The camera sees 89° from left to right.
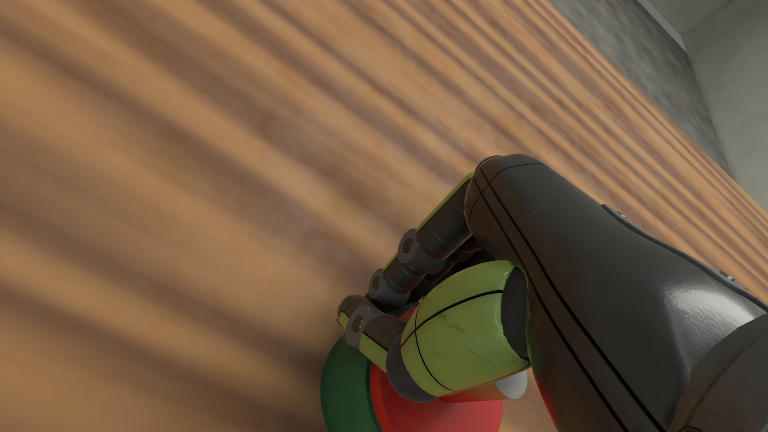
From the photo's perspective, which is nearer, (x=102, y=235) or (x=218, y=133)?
(x=102, y=235)

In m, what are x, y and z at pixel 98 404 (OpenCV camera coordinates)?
(-0.106, 0.070, 0.146)

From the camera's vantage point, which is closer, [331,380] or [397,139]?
[331,380]

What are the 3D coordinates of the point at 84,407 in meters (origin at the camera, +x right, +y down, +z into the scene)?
(-0.109, 0.070, 0.144)

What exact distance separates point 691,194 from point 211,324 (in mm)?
690

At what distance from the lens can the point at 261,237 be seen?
0.676ft

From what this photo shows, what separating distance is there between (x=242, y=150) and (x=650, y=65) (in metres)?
5.211

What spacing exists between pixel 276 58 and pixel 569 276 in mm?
243

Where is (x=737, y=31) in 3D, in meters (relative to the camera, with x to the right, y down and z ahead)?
(4.542, -2.371, 5.062)

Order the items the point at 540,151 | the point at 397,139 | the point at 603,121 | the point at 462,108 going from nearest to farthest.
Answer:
the point at 397,139
the point at 462,108
the point at 540,151
the point at 603,121

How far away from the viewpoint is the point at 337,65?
0.958 feet

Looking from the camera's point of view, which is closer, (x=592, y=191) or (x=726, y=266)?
(x=592, y=191)

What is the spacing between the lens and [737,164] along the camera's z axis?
4145mm

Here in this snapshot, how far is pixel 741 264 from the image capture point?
1.921ft

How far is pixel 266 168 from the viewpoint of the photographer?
0.736 feet

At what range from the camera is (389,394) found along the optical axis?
15.1 centimetres

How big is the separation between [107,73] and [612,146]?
533mm

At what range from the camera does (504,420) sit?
24.1 centimetres

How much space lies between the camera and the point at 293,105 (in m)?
0.254

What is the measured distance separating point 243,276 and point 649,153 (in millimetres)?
603

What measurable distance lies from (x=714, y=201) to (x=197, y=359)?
783mm

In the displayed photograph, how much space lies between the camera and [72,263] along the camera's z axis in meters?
0.159

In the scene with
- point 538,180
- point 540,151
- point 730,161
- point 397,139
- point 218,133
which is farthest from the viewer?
point 730,161
